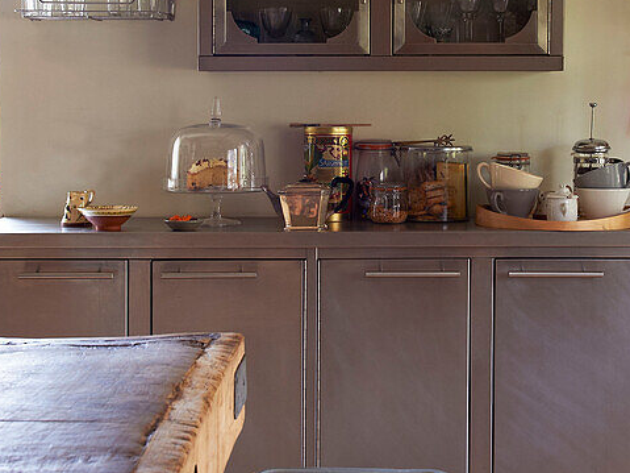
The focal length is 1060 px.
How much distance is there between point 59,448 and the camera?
1.47 m

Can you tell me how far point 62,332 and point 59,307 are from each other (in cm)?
7

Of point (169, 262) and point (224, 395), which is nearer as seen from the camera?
point (224, 395)

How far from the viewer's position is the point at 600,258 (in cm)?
303

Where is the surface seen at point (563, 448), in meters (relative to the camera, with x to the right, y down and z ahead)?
(0.73, 0.62, 3.11)

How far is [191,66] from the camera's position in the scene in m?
3.52

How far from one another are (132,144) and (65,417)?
206cm

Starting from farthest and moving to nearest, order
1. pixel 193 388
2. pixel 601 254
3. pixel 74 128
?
pixel 74 128 > pixel 601 254 > pixel 193 388

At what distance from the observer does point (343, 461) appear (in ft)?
10.3

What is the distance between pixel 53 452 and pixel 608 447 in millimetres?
2064

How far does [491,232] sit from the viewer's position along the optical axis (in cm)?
306

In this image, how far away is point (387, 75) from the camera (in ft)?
11.4

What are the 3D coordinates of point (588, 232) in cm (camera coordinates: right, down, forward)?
(79, -1, 304)

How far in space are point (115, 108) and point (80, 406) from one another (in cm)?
205

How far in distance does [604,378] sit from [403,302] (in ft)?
2.05

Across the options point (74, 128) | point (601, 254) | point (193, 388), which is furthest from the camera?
point (74, 128)

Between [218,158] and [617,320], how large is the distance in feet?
4.31

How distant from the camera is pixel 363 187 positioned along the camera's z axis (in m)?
3.39

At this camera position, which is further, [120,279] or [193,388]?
[120,279]

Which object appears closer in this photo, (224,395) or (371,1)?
(224,395)

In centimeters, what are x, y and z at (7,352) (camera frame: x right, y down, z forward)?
(-56, 21, 200)

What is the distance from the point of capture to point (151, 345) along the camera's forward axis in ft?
6.61

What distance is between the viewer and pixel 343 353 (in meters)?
3.11
